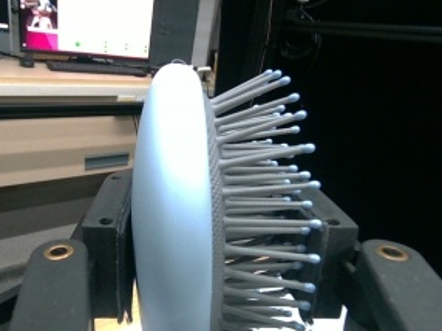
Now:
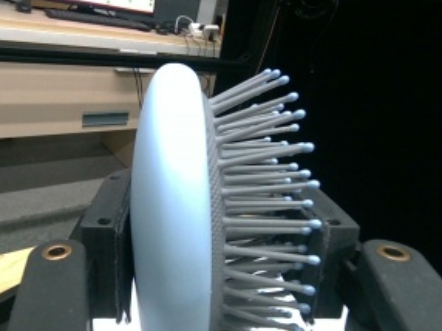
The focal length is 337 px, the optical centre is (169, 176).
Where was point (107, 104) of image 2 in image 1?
[108, 147]
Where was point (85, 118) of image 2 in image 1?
[87, 161]
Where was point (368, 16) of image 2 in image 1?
[349, 55]
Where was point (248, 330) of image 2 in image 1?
moved
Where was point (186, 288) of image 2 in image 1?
moved
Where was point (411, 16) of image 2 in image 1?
[388, 54]
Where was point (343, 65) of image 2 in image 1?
[331, 100]
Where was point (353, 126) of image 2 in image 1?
[345, 156]
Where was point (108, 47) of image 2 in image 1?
[107, 94]
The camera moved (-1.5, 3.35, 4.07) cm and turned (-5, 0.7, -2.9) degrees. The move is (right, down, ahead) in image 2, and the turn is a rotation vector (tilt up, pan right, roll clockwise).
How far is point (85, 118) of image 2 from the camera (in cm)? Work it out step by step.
Same point in image 1: (87, 161)
Lens distortion: small
Corrected for the turn = (87, 161) rotated by (5, -0.7, 2.9) degrees = (84, 127)
Disparity in y = 127 - 118 = 9 px, too small to triangulate
Depth by eye ≈ 140.7 cm
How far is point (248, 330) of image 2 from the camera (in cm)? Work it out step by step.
Same point in image 1: it moved, so can't triangulate
Depth by eye ≈ 8.1 cm
